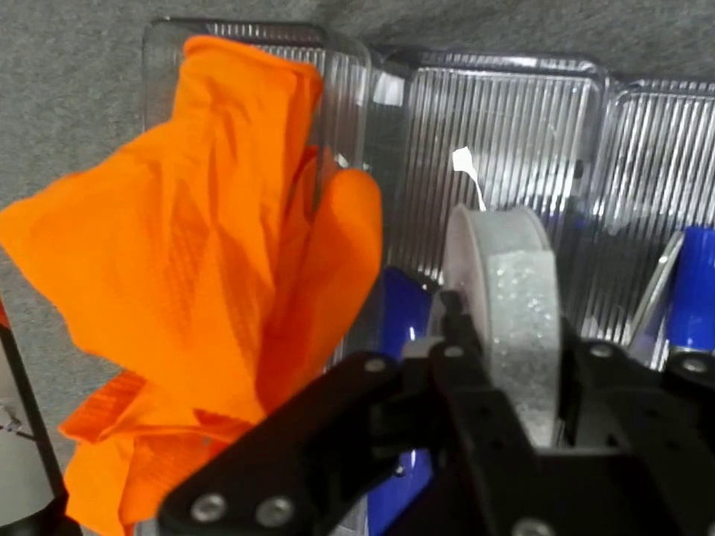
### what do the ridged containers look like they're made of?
clear plastic

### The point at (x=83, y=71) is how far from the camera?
36.9 centimeters.

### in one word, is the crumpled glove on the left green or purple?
orange

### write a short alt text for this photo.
A black gripper reaches over clear ridged trays holding a roll of sparkly ribbon, near a crumpled orange glove.

